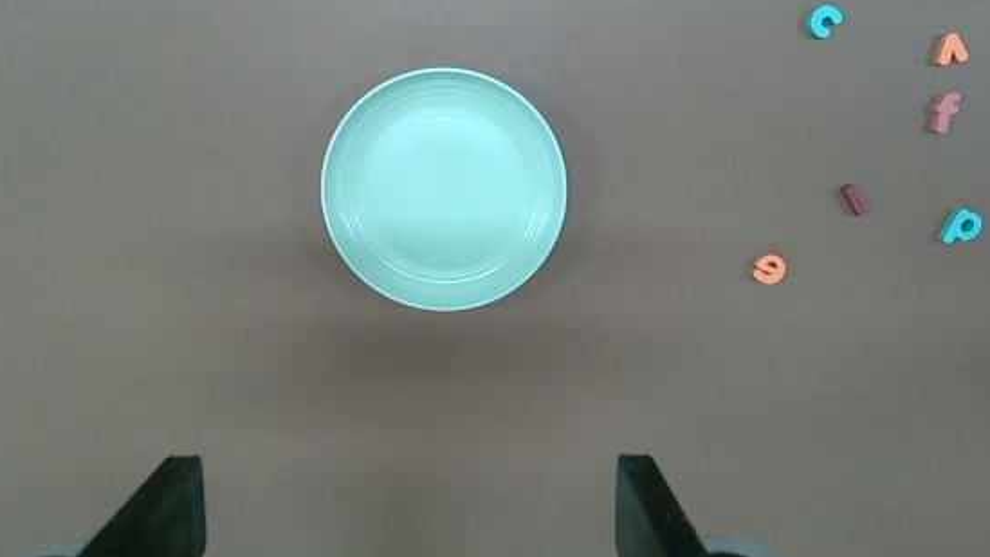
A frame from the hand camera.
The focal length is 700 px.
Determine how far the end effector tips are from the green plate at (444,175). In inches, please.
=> Around 16.6 in, I'd say.
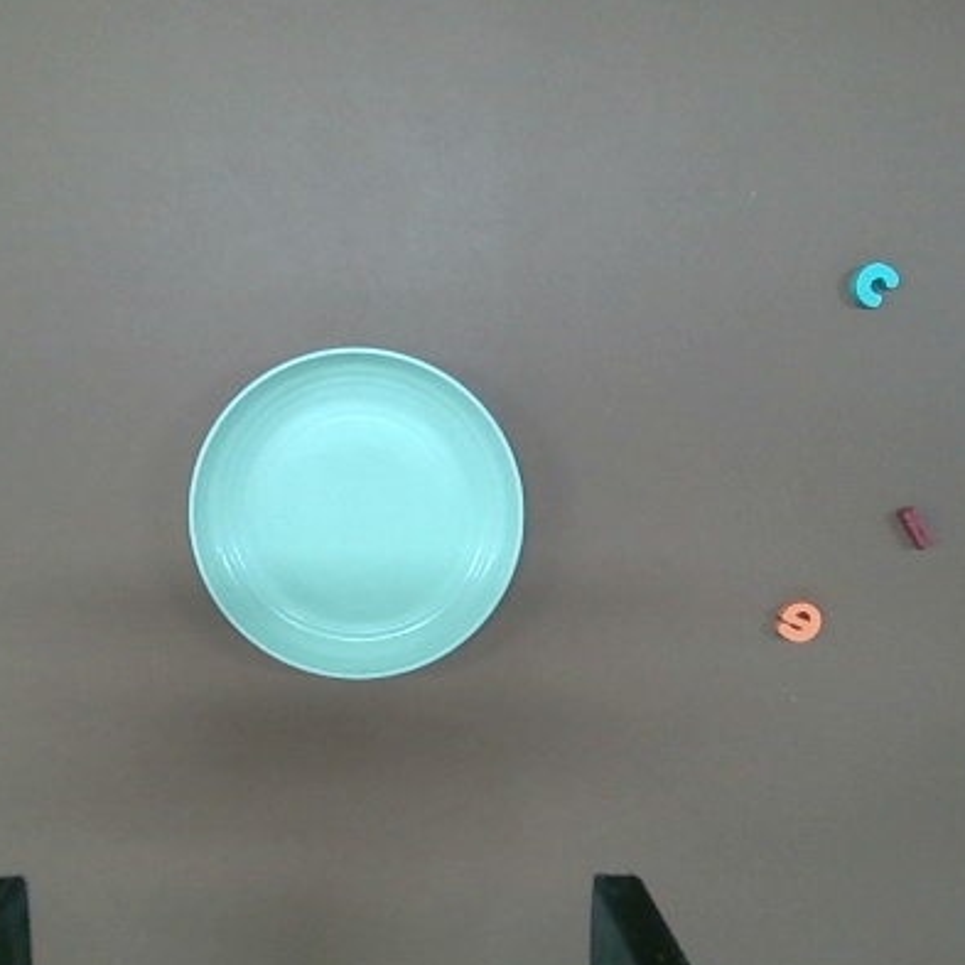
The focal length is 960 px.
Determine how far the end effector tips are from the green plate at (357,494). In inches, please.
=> Around 16.6 in, I'd say.
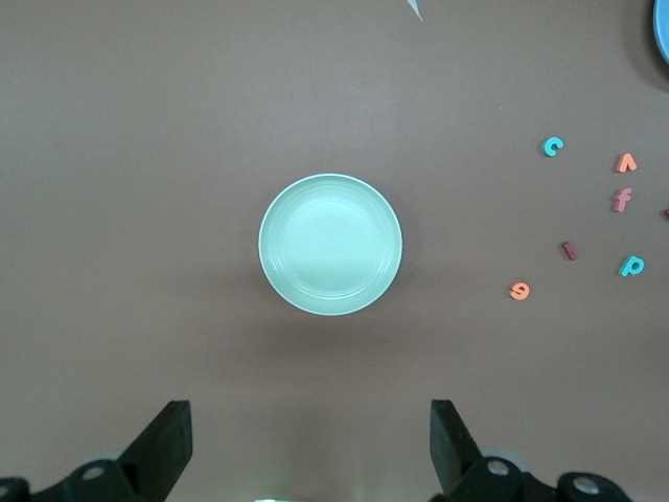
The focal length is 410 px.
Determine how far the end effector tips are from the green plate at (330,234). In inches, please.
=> Around 16.5 in, I'd say.
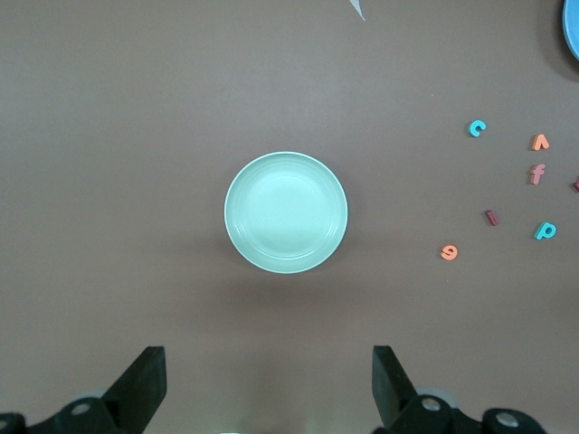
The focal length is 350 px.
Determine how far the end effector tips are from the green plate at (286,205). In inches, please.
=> Around 16.6 in, I'd say.
